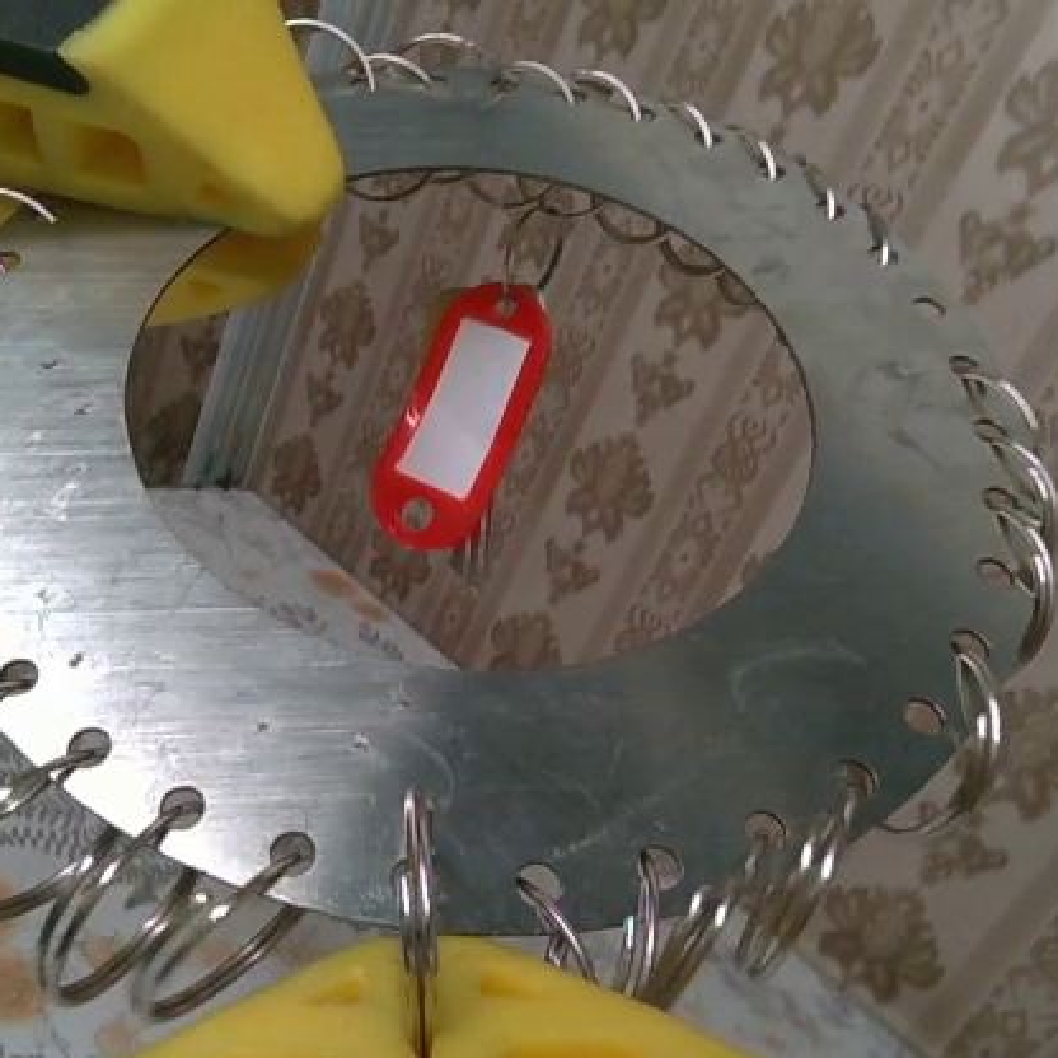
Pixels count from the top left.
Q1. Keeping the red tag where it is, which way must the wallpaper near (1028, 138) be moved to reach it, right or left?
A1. left

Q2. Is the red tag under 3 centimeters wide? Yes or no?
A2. yes

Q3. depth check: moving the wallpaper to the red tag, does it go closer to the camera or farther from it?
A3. closer

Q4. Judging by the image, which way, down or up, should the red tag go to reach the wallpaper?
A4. up

